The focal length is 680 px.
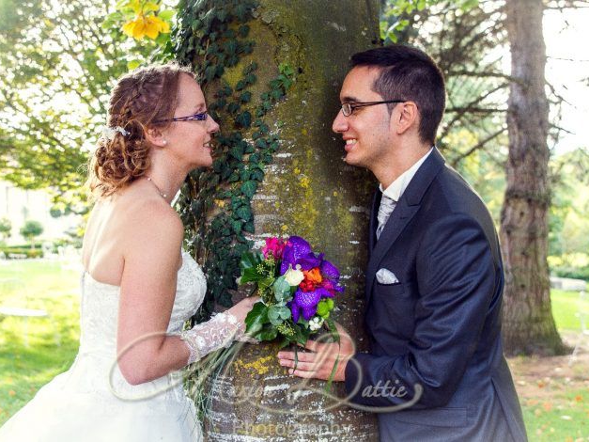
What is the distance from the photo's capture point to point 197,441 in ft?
10.1

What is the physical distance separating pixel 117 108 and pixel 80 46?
8089 millimetres

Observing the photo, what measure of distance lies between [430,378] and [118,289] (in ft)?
4.30

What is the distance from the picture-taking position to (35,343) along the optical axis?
1234cm

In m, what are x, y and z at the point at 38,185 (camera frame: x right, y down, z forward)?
(-4.03, -0.56, 10.57)

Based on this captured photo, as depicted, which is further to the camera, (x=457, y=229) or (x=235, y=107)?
(x=235, y=107)

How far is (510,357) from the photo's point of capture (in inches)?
418

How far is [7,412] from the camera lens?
840cm

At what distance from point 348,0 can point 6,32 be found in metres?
8.18

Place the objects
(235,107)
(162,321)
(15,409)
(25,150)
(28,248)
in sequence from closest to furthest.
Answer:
(162,321)
(235,107)
(15,409)
(25,150)
(28,248)

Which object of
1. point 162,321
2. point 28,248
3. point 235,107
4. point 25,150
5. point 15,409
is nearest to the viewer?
point 162,321

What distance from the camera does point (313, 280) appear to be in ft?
8.74

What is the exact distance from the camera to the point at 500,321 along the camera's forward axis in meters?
2.86

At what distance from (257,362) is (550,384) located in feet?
25.3

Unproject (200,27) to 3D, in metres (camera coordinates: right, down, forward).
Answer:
(-0.46, -0.94, 3.29)

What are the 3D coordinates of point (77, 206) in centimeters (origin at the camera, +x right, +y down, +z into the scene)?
(-357, -24, 1105)

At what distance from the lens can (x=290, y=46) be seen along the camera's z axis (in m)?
3.13

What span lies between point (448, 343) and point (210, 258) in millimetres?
1175

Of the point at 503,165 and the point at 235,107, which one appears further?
the point at 503,165

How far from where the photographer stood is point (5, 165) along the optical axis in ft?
35.1

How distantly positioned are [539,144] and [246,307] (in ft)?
28.7

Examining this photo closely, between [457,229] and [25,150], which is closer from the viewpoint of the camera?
[457,229]

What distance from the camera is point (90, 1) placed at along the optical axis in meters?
10.0
